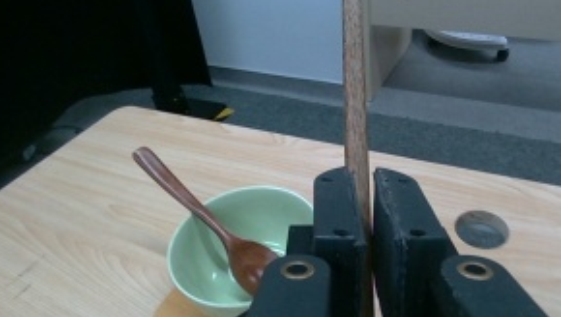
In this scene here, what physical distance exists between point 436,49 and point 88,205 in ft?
6.01

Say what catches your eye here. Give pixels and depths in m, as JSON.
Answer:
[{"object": "thin brown wooden chopstick", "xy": [353, 68], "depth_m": 0.128}]

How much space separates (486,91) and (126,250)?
62.24 inches

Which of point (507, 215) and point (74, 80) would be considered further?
point (74, 80)

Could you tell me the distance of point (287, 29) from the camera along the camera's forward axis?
167.9 cm

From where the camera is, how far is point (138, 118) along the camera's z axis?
2.114ft

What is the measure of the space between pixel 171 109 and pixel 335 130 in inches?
26.40

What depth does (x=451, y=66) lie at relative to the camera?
181.4 cm

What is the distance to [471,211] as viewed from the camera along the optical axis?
1.315 feet

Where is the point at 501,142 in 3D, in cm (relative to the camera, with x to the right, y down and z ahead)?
(75.8, -5.7, 136.3)

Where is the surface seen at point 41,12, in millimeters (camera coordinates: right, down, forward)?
(-774, -477, 1480)

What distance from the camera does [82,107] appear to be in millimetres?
1986

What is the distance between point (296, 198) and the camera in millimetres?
359

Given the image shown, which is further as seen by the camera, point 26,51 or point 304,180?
point 26,51

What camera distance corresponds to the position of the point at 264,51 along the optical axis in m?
1.80

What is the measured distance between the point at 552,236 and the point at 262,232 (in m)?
0.27

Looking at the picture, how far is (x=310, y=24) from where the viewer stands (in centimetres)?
160.9

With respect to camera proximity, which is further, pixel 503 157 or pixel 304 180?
pixel 503 157
